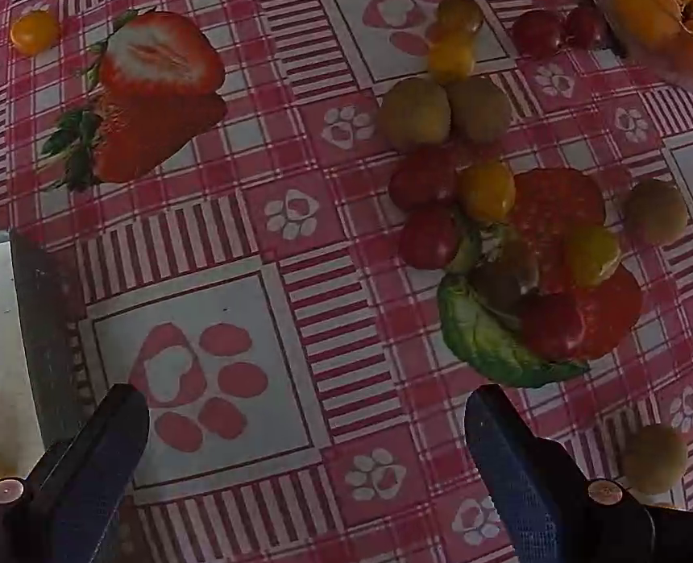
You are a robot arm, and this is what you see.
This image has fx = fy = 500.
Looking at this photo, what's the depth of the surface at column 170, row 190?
17 centimeters.
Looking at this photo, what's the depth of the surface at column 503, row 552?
15 centimeters.
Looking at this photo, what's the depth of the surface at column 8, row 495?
6 centimeters.
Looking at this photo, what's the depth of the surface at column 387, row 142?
18 centimeters.
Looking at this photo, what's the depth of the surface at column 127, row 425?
10 centimeters.
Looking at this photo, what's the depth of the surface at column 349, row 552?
15 centimeters.
